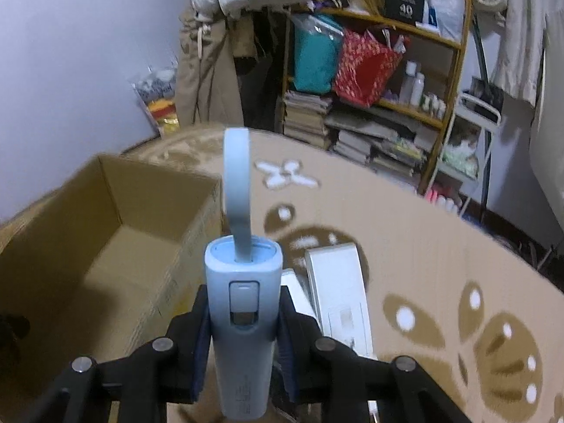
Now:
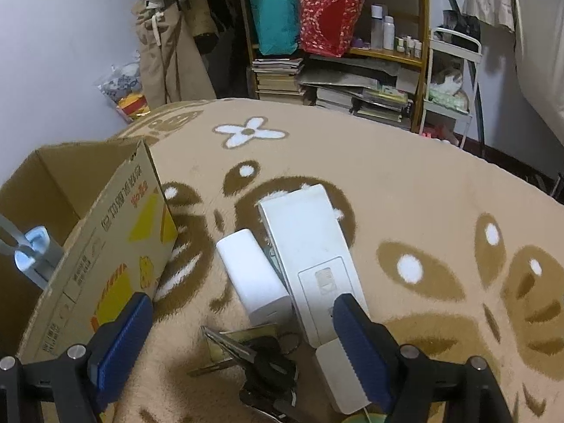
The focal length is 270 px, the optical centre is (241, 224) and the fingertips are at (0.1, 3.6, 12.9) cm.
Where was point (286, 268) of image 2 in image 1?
[320, 306]
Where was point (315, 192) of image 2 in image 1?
[350, 251]
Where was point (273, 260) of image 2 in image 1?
[311, 298]
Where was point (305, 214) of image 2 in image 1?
[340, 267]
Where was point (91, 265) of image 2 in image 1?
[177, 286]
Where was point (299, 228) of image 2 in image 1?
[334, 277]
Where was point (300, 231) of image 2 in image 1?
[335, 280]
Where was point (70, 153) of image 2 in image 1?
[133, 169]
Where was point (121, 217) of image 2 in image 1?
[198, 244]
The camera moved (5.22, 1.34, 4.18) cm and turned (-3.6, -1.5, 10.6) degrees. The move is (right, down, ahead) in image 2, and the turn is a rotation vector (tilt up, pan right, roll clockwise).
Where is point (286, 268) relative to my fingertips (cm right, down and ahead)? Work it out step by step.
Same point in image 1: (320, 306)
Lens distortion: too large to triangulate
Depth ≈ 16.8 cm
Right of the camera = (x - centre x) × depth / focal length = (286 - 241) × 16.8 / 270 = 2.8 cm
Down from the camera = (y - centre y) × depth / focal length = (268 - 224) × 16.8 / 270 = 2.7 cm
Offset = (right, down, depth) - fingertips = (2.8, 2.7, 16.8) - (0.1, 3.6, 12.9) = (2.7, -0.9, 3.9) cm
Between the fingers? no
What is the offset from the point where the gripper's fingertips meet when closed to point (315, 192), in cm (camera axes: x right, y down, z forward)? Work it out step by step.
Same point in image 1: (350, 251)
Lens distortion: too large to triangulate
Depth ≈ 18.2 cm
Right of the camera ≈ 5.2 cm
Down from the camera ≈ -2.2 cm
Offset = (right, down, depth) - fingertips = (5.2, -2.2, 18.2) - (0.1, 3.6, 12.9) = (5.1, -5.8, 5.3) cm
Between the fingers? no
